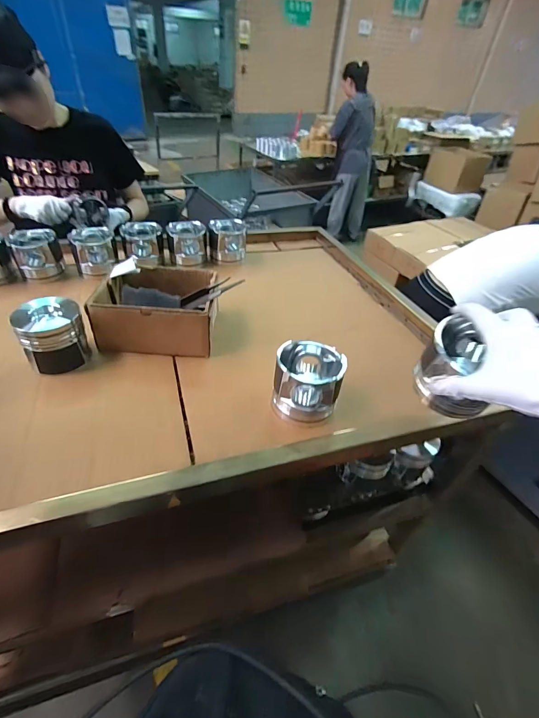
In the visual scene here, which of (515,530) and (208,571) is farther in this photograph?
(515,530)

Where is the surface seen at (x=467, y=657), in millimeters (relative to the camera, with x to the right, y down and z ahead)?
(646, 982, 1173)

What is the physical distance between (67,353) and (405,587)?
1415 millimetres

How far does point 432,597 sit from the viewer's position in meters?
1.264

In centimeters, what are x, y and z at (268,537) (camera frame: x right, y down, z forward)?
(-0.4, 30.5, 59.2)

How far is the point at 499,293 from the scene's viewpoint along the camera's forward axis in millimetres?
1032

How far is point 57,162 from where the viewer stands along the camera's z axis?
1.026 meters

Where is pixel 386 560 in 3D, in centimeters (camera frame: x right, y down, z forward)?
(29.8, 51.9, 90.7)

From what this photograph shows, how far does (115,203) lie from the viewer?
3.828ft

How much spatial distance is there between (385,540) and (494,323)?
710 mm

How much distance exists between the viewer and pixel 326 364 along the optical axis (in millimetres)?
504

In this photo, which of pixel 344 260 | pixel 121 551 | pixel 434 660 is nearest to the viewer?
pixel 121 551

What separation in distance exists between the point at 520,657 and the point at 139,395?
1507 millimetres

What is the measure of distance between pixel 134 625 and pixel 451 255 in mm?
1314

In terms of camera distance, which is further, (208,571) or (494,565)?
(494,565)

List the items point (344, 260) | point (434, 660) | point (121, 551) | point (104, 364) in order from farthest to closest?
point (434, 660) > point (344, 260) > point (104, 364) > point (121, 551)

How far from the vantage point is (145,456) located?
1.462 ft

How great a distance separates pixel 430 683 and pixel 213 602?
0.914m

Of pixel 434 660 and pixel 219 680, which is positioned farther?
pixel 434 660

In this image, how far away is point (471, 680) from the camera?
1.140 meters

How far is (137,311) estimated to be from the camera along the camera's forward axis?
1.751 feet

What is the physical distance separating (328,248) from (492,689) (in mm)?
1465

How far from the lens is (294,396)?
46.5 centimetres
